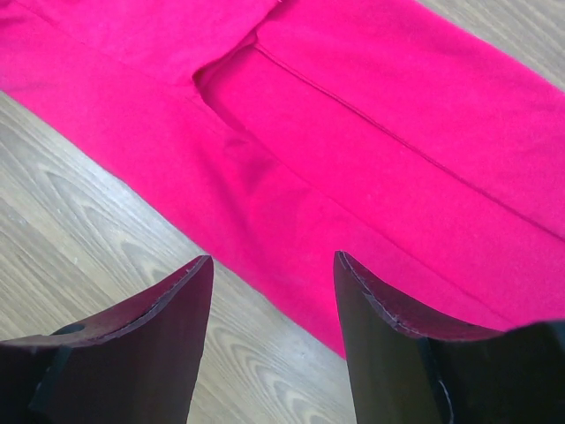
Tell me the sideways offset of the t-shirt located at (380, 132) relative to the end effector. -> 8.0 cm right
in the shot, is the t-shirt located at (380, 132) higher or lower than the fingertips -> higher
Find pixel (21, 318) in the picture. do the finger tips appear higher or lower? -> higher
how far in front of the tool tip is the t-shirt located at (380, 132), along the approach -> 14.1 cm
